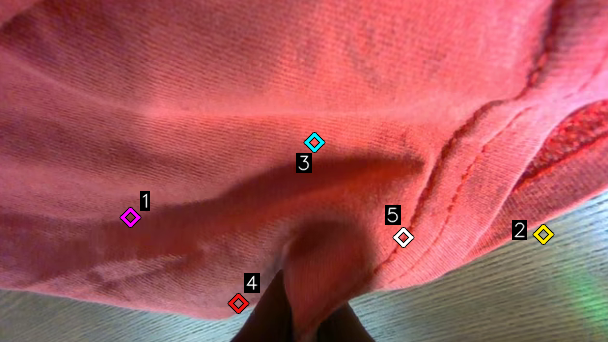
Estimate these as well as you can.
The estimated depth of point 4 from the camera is 0.10 meters.
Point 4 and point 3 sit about 0.06 meters from each other.
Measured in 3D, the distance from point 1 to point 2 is 0.12 meters.
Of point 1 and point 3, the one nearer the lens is point 3.
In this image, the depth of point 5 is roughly 0.08 meters.
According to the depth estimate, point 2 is 0.08 meters from the camera.
